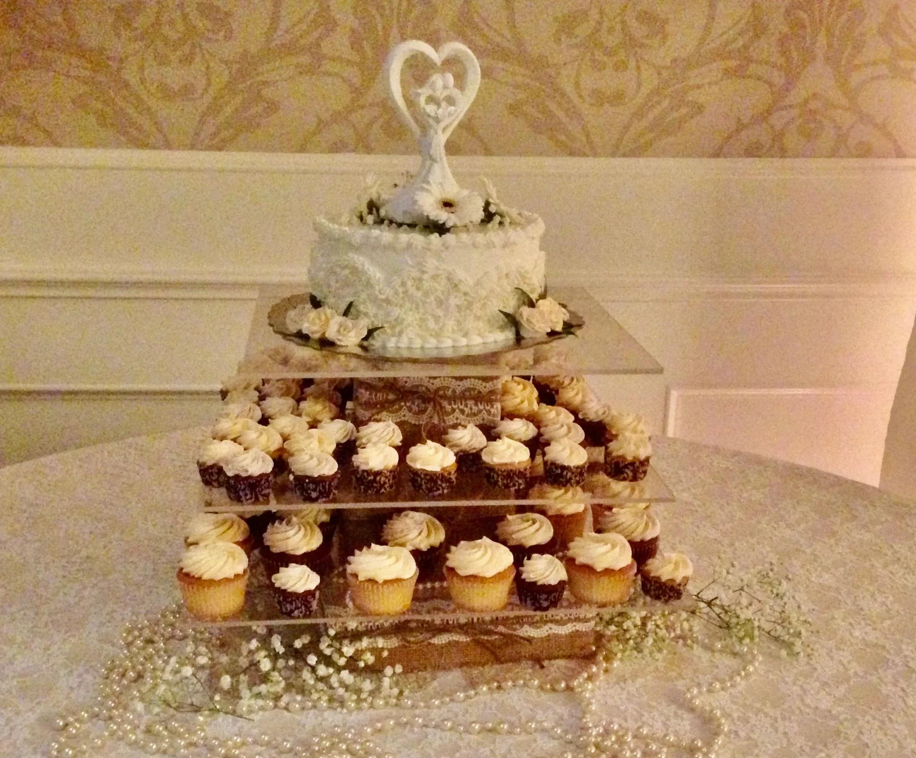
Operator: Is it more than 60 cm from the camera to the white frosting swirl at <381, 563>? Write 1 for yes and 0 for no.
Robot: 1
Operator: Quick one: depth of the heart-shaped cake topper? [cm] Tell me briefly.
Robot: Close to 138 cm.
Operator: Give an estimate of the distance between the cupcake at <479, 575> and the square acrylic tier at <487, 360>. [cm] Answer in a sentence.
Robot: The distance is about 21 cm.
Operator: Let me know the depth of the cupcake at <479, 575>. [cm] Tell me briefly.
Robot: About 131 cm from the camera.
